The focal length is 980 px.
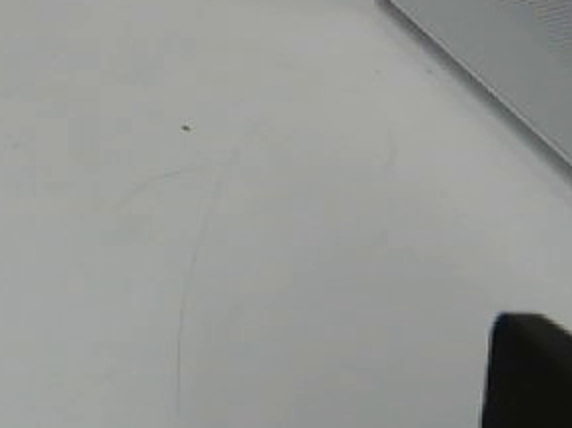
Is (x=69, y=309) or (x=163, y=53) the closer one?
(x=69, y=309)

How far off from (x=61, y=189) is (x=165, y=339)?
0.322 ft

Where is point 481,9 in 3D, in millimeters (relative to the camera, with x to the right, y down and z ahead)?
(91, -96, 471)

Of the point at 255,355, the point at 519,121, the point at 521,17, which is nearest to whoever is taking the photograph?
the point at 255,355

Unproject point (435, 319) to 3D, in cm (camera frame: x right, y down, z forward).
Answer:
(6.2, 4.4, 42.3)

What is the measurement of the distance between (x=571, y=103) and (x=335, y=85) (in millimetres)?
117

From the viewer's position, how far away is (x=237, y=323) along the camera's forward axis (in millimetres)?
420

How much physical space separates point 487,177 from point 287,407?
5.96 inches

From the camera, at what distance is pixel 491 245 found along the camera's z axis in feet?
1.468

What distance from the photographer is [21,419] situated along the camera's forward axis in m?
0.390

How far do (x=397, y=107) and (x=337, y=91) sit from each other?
0.031 metres

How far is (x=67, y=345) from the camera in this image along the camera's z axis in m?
0.412

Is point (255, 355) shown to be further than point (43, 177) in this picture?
No

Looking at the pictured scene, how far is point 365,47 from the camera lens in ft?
1.723

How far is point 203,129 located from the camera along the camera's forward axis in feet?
1.601

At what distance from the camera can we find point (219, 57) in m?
0.519

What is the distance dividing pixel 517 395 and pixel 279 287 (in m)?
0.318

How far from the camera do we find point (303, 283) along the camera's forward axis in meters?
0.433

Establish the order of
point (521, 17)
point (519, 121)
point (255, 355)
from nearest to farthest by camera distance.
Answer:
point (255, 355) < point (521, 17) < point (519, 121)

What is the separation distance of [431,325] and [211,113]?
0.511 feet

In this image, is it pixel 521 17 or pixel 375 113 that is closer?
pixel 521 17

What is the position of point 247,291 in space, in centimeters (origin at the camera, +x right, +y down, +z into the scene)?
(-1.7, 3.3, 43.0)

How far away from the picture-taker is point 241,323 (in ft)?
1.377
